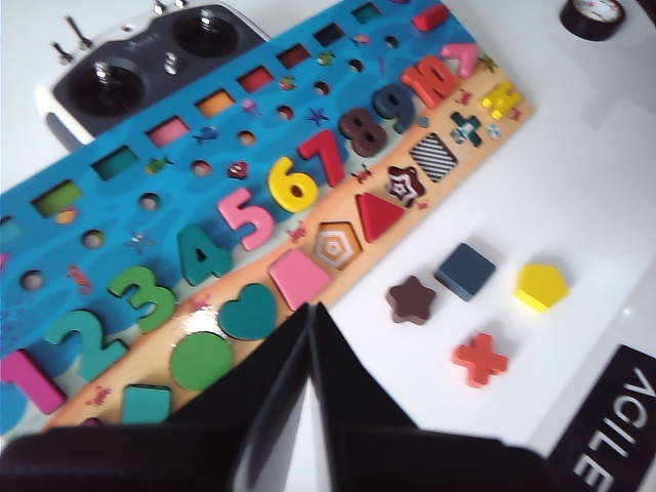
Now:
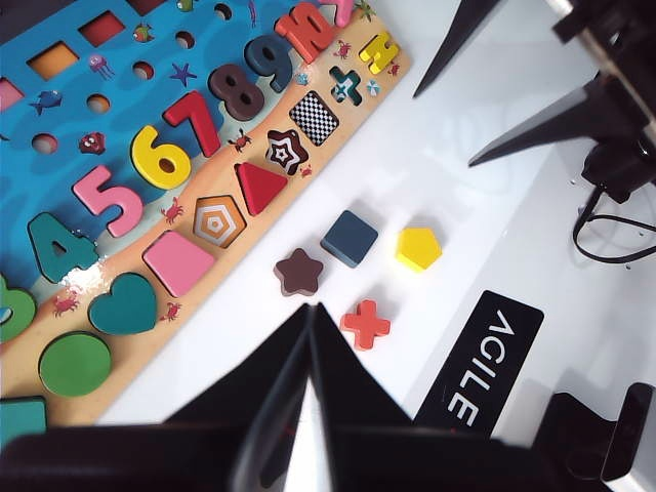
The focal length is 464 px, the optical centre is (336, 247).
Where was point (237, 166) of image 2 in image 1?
[357, 196]
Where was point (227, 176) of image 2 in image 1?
[347, 205]
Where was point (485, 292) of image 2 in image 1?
[621, 347]
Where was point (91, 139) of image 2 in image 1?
[237, 167]
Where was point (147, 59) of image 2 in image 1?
[288, 104]
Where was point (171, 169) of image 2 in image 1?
[300, 195]
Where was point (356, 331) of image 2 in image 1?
[469, 364]
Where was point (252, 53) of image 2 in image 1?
[379, 99]
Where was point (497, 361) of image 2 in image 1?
[636, 425]
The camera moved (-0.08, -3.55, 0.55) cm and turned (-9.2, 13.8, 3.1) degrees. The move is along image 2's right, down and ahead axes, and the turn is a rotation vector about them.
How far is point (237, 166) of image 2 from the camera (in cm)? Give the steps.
Same point in image 1: (357, 196)
Lens distortion: small
Corrected for the turn = (357, 196) rotated by (9.2, -13.8, -3.1) degrees = (238, 118)
Parallax in y = 118 - 166 = -48 px
Pixels from centre = 118 - 247 = -129 px
Depth = (focal length * move down - pixels from centre * move ahead) / parallax = (464 * (-3.55) - (-129) * 0.55) / (-48) = (-1647.2 - (-70.95)) / (-48) = -1576.25 / (-48) = 32.8 cm
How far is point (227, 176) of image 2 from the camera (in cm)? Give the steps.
Same point in image 1: (347, 205)
Lens distortion: small
Corrected for the turn = (347, 205) rotated by (9.2, -13.8, -3.1) degrees = (228, 128)
Parallax in y = 128 - 176 = -48 px
Pixels from centre = 128 - 247 = -119 px
Depth = (focal length * move down - pixels from centre * move ahead) / parallax = (464 * (-3.55) - (-119) * 0.55) / (-48) = (-1647.2 - (-65.45)) / (-48) = -1581.75 / (-48) = 33.0 cm
